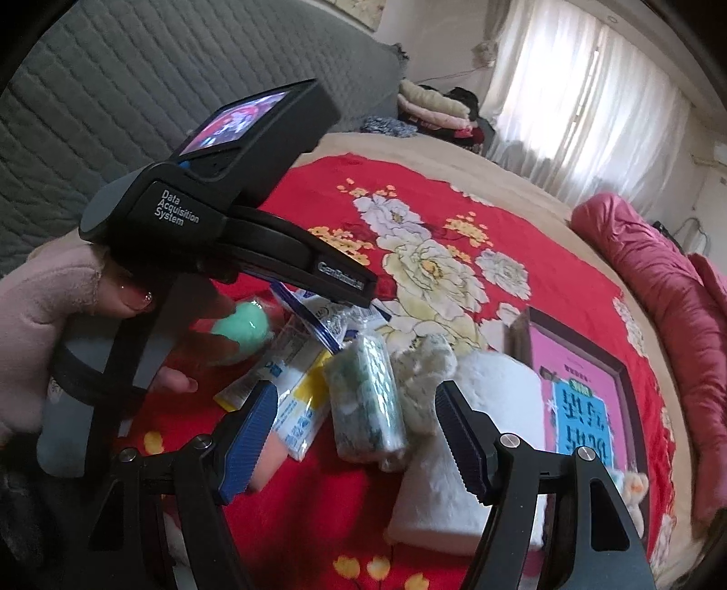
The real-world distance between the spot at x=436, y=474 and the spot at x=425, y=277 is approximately 0.263 metres.
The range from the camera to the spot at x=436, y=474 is 0.122 metres.
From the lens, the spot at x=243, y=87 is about 0.512 metres away.
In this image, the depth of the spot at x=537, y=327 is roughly 0.302 metres.
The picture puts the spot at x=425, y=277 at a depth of 0.348 metres.
